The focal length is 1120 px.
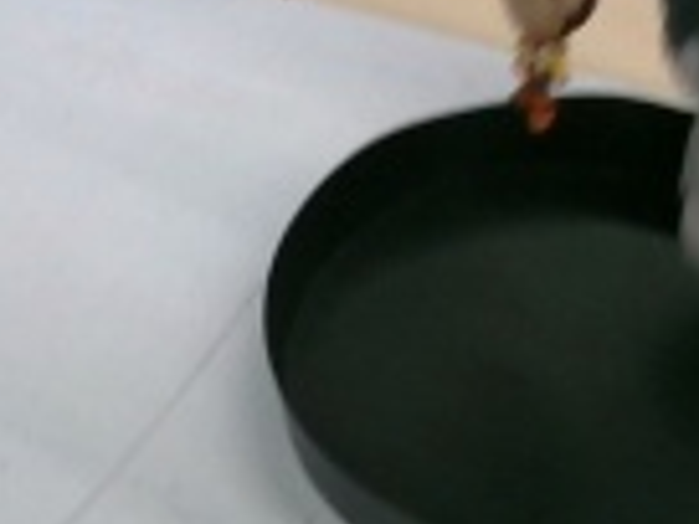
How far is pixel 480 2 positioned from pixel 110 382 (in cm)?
22.8

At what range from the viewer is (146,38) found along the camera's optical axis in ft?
1.402

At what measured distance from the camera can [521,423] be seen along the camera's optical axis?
298 mm

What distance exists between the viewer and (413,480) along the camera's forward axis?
11.38 inches

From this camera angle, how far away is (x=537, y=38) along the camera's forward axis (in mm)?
269

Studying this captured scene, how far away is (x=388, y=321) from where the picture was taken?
1.067ft

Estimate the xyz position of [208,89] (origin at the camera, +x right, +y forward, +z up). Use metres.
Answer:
(-0.050, 0.403, 0.060)

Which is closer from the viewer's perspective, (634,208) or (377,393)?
(377,393)

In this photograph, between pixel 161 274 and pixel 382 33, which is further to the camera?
pixel 382 33

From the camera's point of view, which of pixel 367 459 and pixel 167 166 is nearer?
pixel 367 459

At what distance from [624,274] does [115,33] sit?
21.6 centimetres

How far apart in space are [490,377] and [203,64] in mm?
173

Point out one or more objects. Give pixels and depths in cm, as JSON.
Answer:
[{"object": "black oval tray", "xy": [691, 439], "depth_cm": 29.0}]

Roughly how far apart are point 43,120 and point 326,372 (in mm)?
156

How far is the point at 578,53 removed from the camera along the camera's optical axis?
0.431 metres

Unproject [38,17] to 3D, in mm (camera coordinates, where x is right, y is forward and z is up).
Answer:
(-120, 442, 93)

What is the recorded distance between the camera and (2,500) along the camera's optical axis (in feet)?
0.969

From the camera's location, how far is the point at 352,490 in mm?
262
